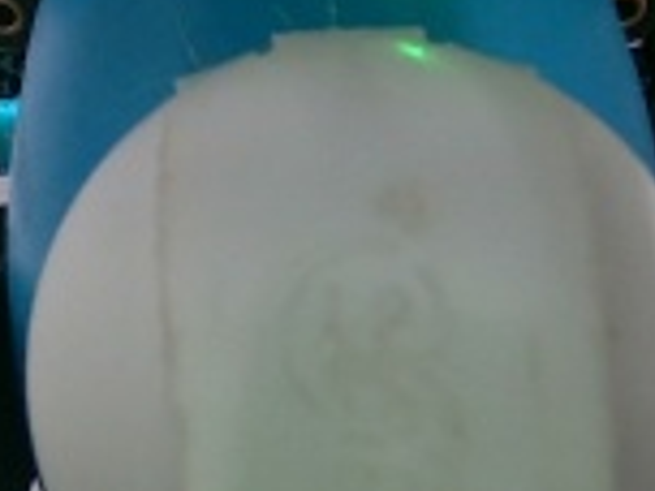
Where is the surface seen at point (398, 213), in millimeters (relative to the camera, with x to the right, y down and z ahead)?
(4, -2, 53)

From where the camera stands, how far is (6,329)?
8.6 cm

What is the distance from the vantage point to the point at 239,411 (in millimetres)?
50

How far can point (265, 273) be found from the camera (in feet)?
0.169

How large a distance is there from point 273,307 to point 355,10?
0.085 feet

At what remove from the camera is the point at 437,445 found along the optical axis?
0.049 metres

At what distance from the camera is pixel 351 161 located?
5.4 centimetres

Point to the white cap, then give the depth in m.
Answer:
[364, 394], 0.050 m

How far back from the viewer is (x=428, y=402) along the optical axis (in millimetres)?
50

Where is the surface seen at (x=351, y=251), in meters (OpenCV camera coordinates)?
(0.001, 0.000, 0.052)

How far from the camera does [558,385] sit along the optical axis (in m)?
0.051

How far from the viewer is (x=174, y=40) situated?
6.9 cm
